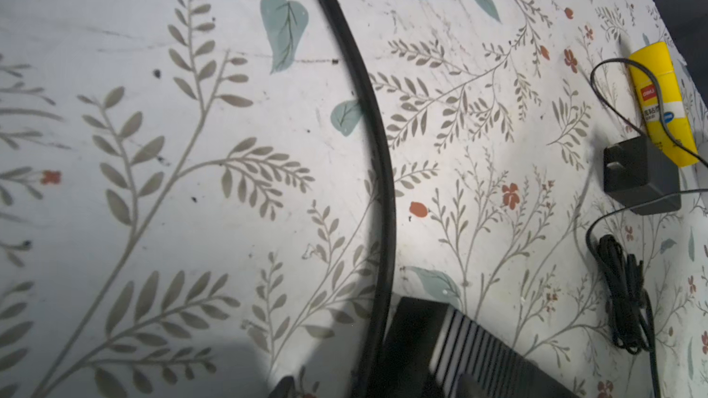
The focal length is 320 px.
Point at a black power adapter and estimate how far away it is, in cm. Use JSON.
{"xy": [638, 172], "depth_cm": 20.9}
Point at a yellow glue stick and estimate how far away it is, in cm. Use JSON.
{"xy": [654, 58], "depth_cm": 25.8}
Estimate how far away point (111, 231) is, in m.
0.088
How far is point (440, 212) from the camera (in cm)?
14.8
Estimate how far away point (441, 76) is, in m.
0.163
